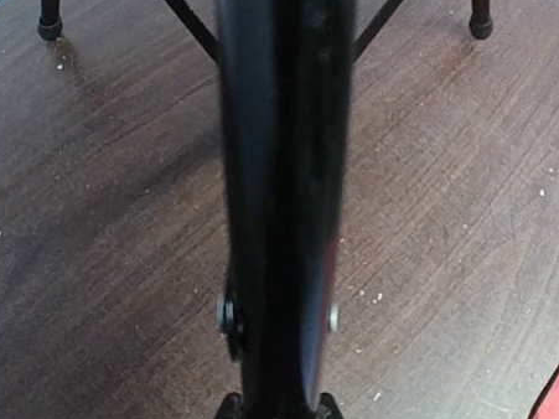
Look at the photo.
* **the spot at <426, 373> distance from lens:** 18.5 cm.
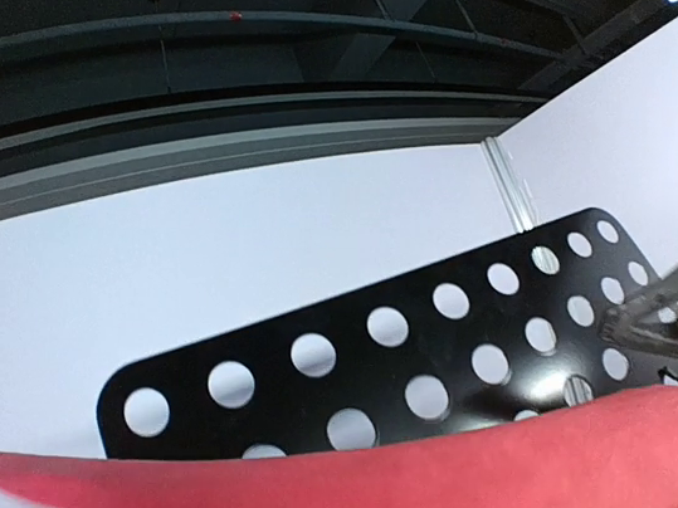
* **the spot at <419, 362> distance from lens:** 21.4 cm.
